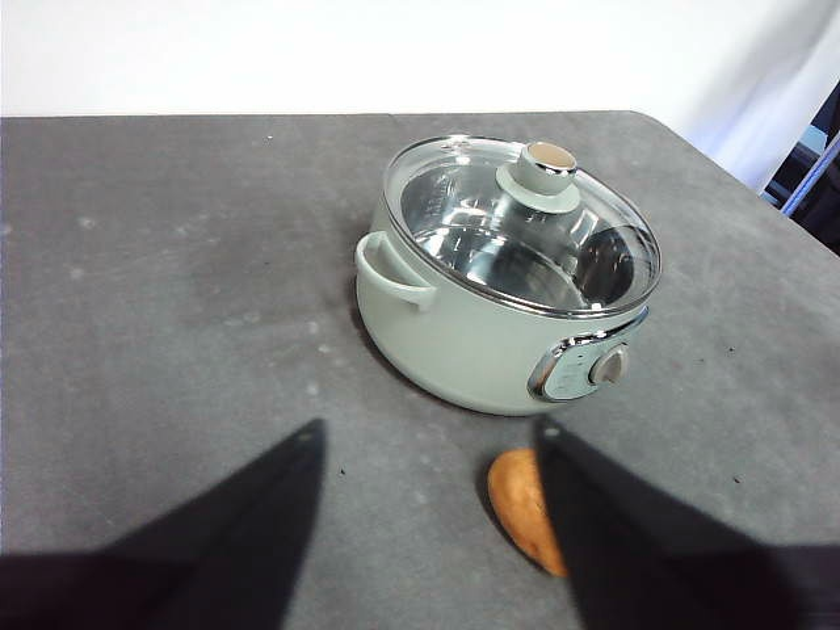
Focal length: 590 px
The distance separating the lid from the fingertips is 38.9cm.
